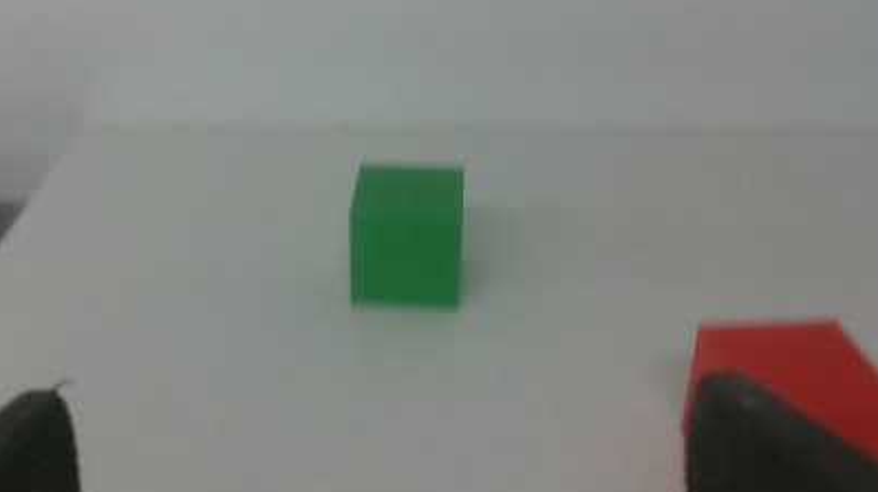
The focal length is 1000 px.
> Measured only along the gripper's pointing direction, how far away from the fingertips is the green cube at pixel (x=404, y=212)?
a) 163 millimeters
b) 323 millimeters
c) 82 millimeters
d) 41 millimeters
b) 323 millimeters
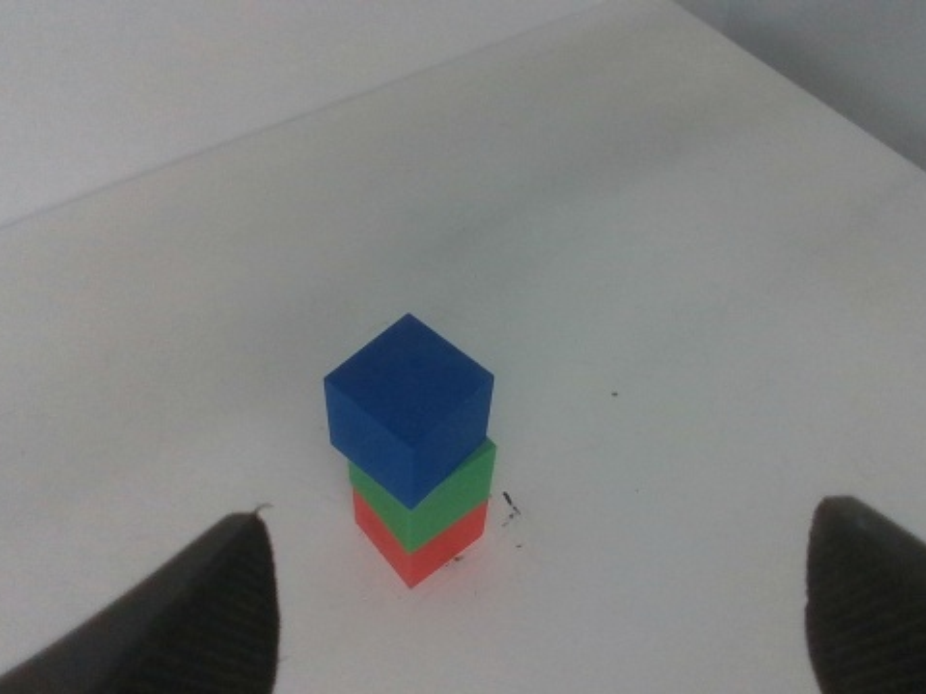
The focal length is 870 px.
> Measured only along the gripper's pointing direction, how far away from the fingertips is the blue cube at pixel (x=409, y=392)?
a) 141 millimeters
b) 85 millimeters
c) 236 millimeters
c) 236 millimeters
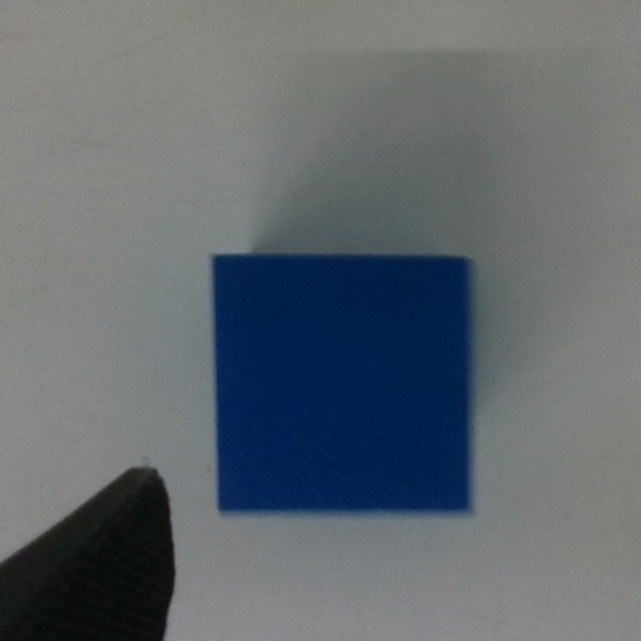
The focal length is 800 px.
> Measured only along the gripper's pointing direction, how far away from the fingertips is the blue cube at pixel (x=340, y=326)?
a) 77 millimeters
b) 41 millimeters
b) 41 millimeters
